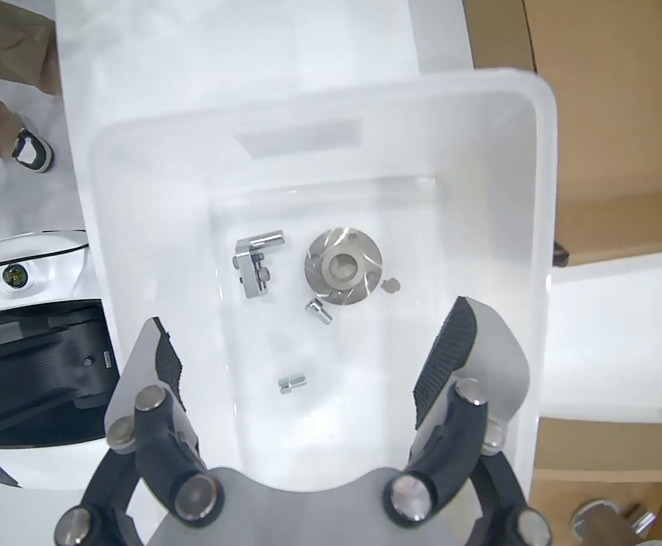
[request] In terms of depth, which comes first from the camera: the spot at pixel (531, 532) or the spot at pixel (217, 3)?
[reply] The spot at pixel (531, 532)
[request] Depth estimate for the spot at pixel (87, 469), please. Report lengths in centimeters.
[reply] Roughly 54.0 centimetres
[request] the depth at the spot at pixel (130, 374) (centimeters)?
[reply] Roughly 8.4 centimetres
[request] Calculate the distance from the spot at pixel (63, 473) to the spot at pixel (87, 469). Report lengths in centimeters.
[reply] Roughly 7.2 centimetres
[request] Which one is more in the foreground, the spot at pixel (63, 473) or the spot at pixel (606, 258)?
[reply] The spot at pixel (606, 258)
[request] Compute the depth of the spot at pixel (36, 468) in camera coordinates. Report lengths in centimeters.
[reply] Roughly 54.3 centimetres
